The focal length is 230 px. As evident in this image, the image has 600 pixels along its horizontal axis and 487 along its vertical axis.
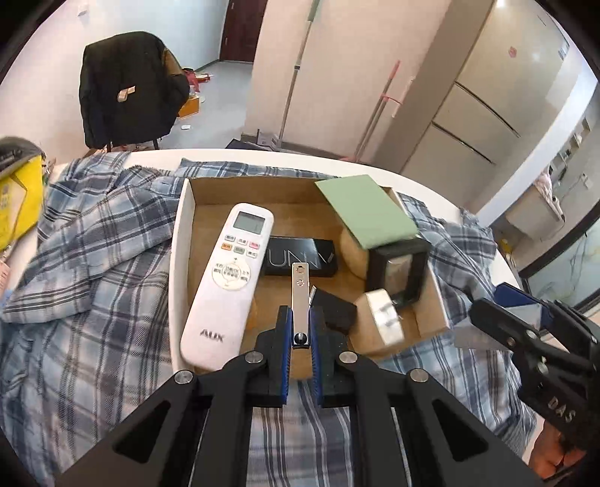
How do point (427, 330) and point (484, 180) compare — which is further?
point (484, 180)

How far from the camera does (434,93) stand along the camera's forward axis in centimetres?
77.0

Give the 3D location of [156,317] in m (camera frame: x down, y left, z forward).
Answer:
(0.054, 0.119, 0.159)

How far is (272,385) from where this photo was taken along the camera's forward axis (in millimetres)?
65

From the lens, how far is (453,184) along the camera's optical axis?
105.0cm

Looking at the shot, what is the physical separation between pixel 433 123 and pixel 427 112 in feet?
0.323

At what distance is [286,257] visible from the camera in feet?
0.678

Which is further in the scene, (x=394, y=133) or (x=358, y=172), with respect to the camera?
(x=394, y=133)

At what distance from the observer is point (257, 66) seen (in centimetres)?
101.5

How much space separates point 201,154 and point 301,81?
3.920 feet

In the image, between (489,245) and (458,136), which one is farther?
(458,136)

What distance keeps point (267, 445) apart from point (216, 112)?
2.240m

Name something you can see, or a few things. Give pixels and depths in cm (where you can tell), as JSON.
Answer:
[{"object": "black jacket", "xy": [128, 86]}, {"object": "open cardboard box", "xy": [180, 240], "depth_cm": 17.0}, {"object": "silver nail clipper", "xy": [301, 300], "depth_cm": 12.9}, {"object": "white AUX remote", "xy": [227, 285], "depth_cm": 16.0}, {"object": "yellow packet", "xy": [19, 202]}, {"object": "white plug", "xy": [384, 318], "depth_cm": 16.4}]

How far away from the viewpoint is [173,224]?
21.3 cm

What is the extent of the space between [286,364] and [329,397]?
0.83 inches

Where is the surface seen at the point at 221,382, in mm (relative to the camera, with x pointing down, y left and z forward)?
(40, 24, 61)

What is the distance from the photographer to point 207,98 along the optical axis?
1845mm

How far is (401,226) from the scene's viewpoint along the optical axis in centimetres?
20.1
